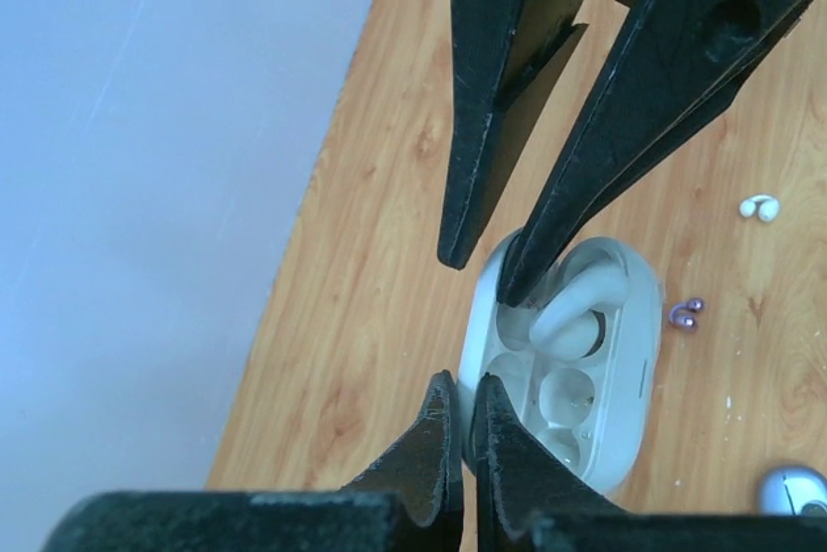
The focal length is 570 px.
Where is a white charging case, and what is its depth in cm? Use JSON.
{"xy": [580, 400], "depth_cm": 14.2}
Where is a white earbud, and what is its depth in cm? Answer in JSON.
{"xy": [566, 331], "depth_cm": 14.0}
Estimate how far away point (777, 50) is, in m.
0.484
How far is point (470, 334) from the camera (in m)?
0.144
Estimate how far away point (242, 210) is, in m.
0.606
